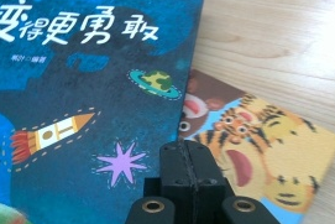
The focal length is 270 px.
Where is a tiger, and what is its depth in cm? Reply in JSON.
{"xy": [262, 155], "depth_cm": 12.1}
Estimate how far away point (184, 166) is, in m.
0.085
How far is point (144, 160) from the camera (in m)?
0.106
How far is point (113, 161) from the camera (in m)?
0.108
